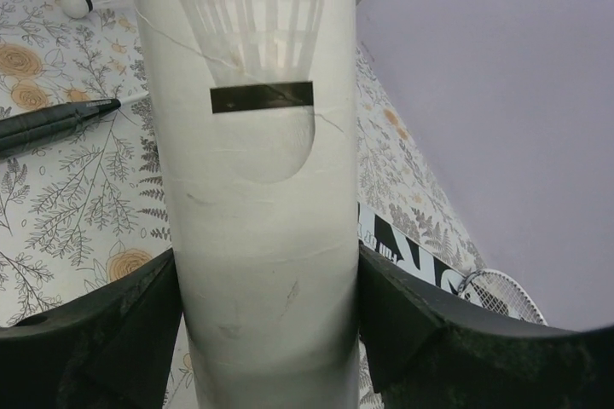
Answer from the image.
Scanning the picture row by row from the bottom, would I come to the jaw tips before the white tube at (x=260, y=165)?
yes
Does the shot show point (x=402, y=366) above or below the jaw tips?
below
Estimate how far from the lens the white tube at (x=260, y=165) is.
9.5 cm
